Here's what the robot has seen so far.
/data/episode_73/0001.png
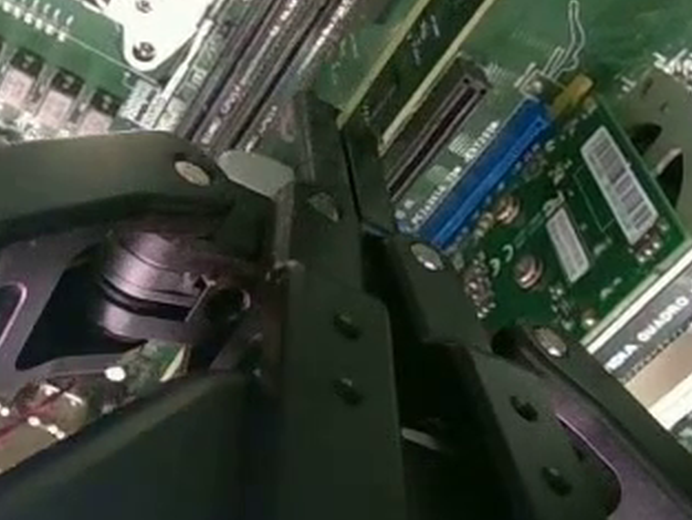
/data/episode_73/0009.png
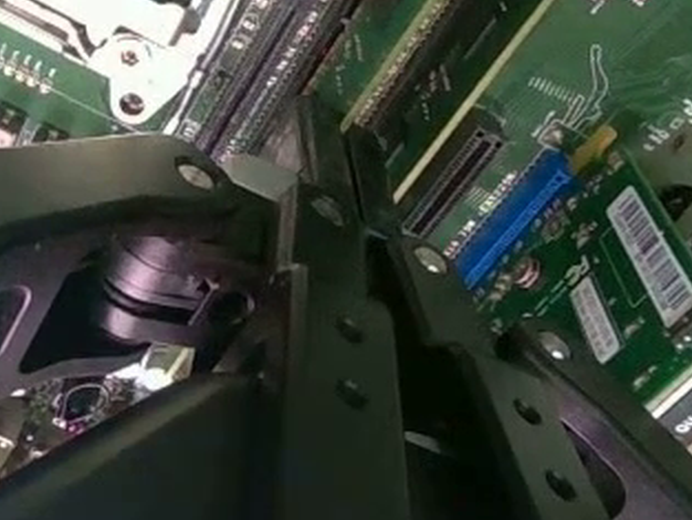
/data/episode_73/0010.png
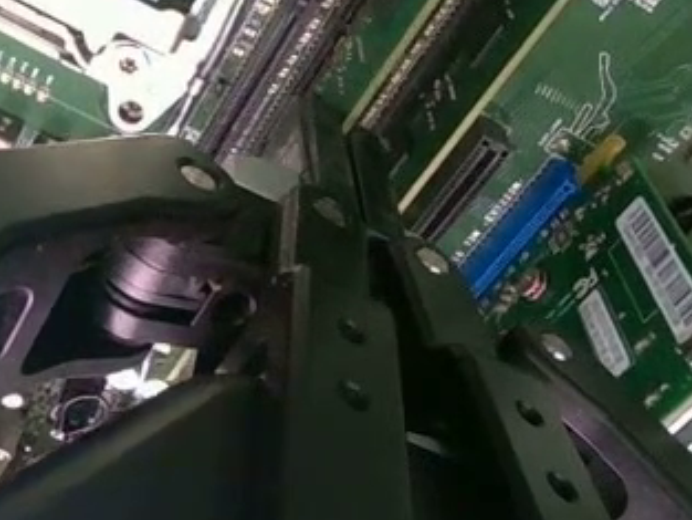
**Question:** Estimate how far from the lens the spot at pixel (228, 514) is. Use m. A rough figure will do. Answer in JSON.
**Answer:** {"answer_m": 0.07}

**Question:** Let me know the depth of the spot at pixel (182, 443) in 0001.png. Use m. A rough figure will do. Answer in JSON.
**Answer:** {"answer_m": 0.08}

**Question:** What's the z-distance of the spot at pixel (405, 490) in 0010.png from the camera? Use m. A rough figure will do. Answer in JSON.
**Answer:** {"answer_m": 0.08}

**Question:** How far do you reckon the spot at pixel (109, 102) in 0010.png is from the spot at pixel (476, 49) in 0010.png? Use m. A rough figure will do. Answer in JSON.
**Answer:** {"answer_m": 0.08}

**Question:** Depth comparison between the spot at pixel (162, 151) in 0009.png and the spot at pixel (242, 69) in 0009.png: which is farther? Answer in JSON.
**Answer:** {"answer": "spot at pixel (242, 69) in 0009.png"}

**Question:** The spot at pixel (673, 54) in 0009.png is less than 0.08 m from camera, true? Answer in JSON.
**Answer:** {"answer": false}

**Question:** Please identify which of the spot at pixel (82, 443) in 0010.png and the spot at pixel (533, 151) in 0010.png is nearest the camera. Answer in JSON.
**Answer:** {"answer": "spot at pixel (82, 443) in 0010.png"}

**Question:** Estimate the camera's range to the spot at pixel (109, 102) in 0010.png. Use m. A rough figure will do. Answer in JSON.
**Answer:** {"answer_m": 0.18}

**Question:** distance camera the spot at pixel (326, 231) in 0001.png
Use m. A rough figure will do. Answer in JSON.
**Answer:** {"answer_m": 0.12}

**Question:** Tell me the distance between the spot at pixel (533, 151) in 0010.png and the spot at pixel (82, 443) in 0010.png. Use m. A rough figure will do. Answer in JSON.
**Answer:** {"answer_m": 0.14}

